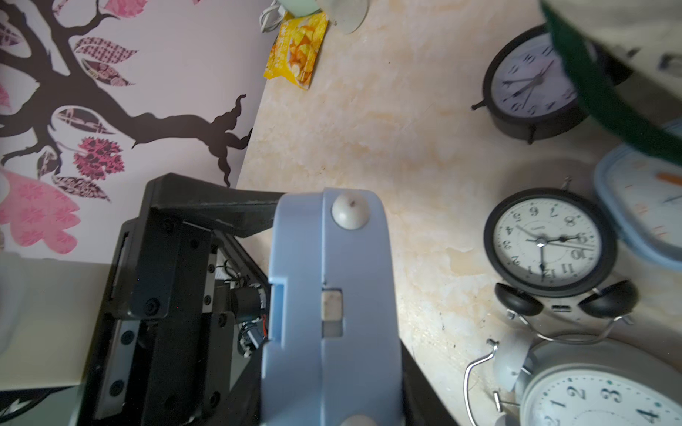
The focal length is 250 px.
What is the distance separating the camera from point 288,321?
73 millimetres

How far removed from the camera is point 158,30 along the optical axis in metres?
0.48

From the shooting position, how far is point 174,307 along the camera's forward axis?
0.445 ft

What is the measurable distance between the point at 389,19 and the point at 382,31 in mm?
18

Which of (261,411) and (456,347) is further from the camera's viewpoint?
(456,347)

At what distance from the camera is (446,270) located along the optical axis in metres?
0.30

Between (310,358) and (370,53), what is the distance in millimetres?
436

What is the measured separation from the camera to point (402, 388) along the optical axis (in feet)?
0.24

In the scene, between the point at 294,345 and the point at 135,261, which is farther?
the point at 135,261

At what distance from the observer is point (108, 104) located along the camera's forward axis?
1.540 feet

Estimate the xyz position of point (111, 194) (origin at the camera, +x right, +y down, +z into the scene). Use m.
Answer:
(-0.500, -0.037, 0.523)

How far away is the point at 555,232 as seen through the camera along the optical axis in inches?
8.26

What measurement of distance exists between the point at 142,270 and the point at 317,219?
100mm

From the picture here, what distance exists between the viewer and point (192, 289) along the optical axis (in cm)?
14.7

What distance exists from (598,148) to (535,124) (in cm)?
5.6

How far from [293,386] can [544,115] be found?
0.27 metres

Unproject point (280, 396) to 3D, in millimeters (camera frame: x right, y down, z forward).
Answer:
(-17, 47, 68)

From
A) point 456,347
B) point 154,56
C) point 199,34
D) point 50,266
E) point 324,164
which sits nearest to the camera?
point 50,266

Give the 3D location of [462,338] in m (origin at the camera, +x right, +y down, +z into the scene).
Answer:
(0.132, 0.128, 0.280)

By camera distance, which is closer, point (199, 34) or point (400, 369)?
point (400, 369)

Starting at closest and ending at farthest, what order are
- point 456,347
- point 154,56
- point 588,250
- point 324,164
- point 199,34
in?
1. point 588,250
2. point 456,347
3. point 324,164
4. point 154,56
5. point 199,34

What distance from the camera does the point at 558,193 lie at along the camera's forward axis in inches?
8.10

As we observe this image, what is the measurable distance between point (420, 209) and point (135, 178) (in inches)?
23.92
